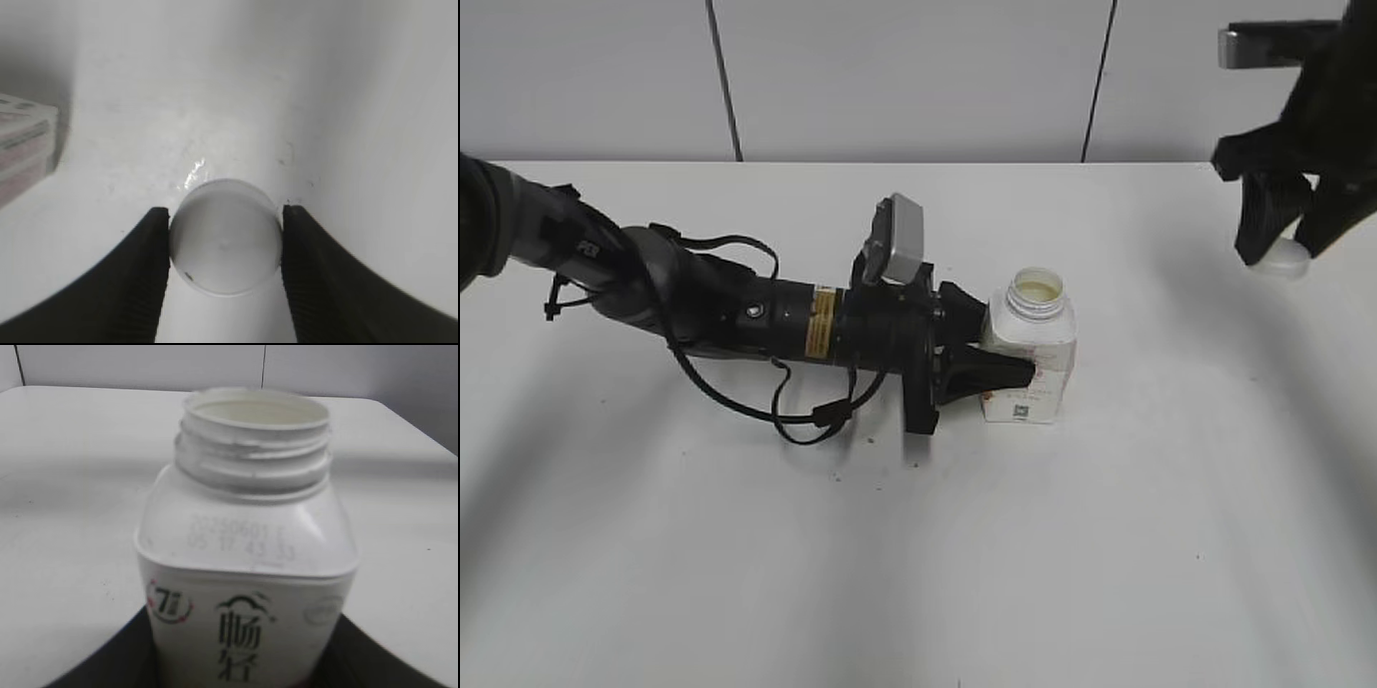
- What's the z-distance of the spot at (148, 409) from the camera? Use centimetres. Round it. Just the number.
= 48
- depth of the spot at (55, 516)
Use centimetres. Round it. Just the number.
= 26
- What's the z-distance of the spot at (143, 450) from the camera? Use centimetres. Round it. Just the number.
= 37
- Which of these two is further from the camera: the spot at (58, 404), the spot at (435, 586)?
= spot at (58, 404)
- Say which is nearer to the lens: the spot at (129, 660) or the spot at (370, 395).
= spot at (129, 660)
